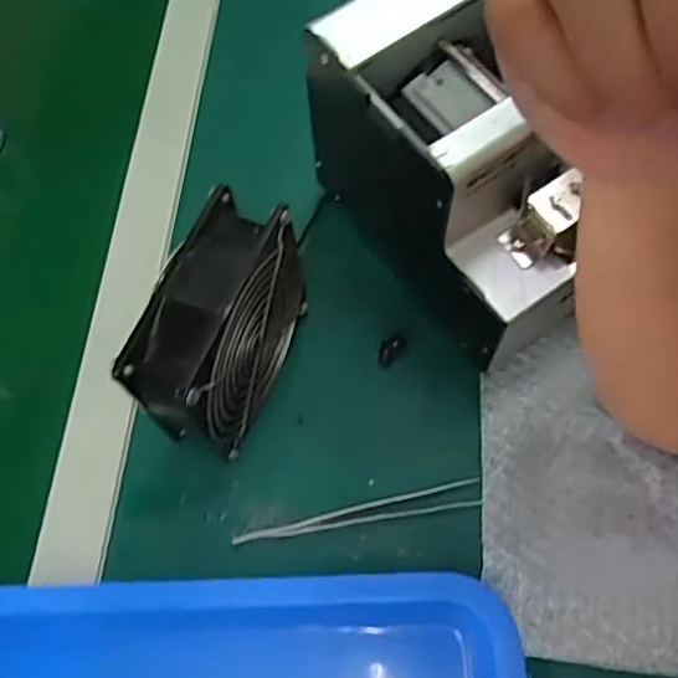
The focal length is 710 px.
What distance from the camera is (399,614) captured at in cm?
37.2

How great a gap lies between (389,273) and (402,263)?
11 mm

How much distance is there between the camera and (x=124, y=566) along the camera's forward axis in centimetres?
40.6

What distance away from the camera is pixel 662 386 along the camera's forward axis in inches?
12.43

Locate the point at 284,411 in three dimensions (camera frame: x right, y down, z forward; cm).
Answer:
(-3.3, 4.5, 43.5)

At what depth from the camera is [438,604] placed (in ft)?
1.197

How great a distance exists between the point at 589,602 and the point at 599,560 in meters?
0.023

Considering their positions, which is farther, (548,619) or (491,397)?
(491,397)

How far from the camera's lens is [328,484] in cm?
42.0

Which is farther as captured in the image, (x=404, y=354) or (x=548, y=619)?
(x=404, y=354)

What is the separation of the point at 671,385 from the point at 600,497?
0.115m

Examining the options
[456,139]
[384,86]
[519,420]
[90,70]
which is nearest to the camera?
[456,139]

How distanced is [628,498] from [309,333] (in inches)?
8.42

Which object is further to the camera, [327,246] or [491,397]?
[327,246]

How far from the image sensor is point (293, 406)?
17.17 inches

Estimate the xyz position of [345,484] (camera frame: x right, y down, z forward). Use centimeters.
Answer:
(0.4, 8.7, 41.9)

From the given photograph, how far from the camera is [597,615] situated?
384 mm

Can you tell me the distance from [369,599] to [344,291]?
0.193 meters

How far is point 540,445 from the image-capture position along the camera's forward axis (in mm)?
417

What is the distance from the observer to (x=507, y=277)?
0.381m

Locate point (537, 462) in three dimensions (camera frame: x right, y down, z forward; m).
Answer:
(0.116, 0.072, 0.413)

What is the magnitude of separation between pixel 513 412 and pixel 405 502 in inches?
3.32

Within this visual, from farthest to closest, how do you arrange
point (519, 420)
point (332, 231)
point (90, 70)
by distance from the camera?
point (90, 70)
point (332, 231)
point (519, 420)
